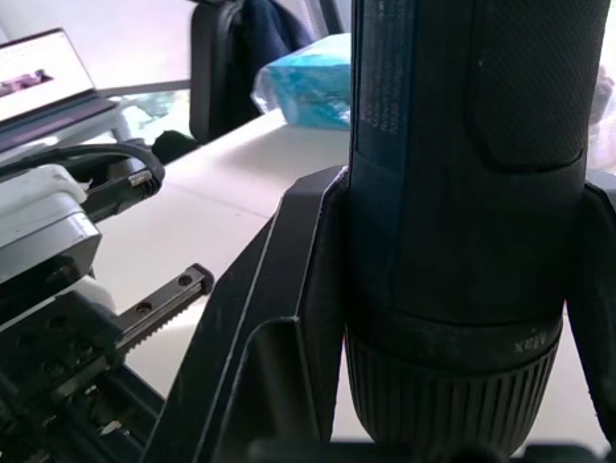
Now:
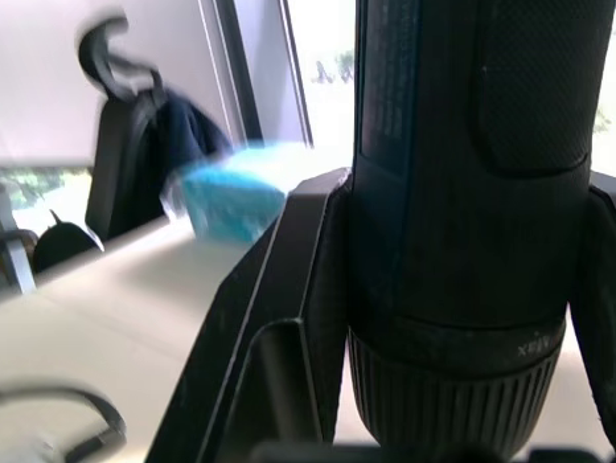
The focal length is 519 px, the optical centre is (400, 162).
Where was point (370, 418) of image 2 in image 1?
on the gripper
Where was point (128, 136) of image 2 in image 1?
[216, 38]
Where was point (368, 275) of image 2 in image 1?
on the gripper
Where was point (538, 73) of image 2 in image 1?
on the gripper
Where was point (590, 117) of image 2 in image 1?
on the gripper
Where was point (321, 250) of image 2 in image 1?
on the gripper
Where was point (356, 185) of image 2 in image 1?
on the gripper
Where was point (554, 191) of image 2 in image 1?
on the gripper
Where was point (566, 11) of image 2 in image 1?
on the gripper
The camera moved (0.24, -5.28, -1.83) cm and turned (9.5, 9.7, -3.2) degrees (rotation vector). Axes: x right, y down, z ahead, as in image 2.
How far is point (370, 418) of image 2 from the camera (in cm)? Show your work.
In image 1: it moves with the camera, so can't triangulate
Depth by eye ≈ 8.9 cm
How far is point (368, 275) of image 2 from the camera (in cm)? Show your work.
In image 1: it moves with the camera, so can't triangulate
Depth by eye ≈ 7.8 cm
